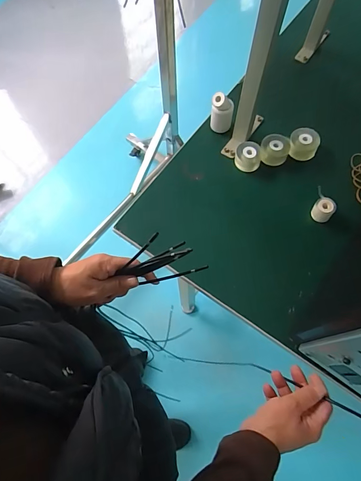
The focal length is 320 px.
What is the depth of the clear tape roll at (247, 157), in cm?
63.6
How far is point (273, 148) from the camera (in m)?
0.626
